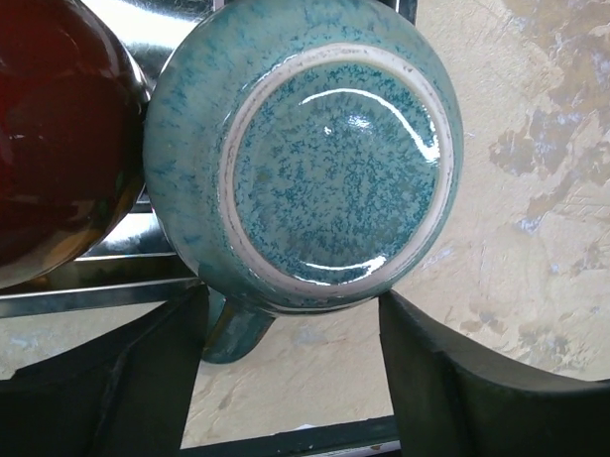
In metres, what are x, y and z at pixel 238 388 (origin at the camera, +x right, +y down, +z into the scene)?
(-0.038, 0.092, 0.221)

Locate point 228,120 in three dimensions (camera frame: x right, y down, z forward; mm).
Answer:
(-18, -26, 93)

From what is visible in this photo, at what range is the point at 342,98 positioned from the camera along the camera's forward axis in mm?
98

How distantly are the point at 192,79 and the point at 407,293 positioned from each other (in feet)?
0.604

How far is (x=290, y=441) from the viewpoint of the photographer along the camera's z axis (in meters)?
0.245

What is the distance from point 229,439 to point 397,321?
17.0 cm

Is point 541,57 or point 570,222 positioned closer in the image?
point 541,57

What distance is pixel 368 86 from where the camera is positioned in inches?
3.90

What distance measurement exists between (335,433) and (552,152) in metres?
0.229

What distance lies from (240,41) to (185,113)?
2.2cm

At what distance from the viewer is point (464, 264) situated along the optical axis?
242 millimetres

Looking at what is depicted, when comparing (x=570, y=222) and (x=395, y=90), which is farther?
(x=570, y=222)

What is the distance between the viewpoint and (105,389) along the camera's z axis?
7.3 centimetres

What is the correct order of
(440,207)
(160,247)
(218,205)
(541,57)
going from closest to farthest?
1. (218,205)
2. (440,207)
3. (160,247)
4. (541,57)

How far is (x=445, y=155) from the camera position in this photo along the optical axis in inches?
4.45

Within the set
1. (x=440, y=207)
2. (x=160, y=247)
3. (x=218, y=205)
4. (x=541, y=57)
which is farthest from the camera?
(x=541, y=57)

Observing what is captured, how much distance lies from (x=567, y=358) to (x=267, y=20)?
1.130ft

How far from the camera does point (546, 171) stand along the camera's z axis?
239 millimetres

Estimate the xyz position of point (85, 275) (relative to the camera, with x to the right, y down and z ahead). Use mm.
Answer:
(-99, 21, 175)

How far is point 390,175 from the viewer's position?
109 millimetres

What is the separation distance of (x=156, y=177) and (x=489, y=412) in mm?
90

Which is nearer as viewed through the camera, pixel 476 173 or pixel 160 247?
pixel 160 247

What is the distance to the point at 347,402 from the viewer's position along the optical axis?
24.9 cm
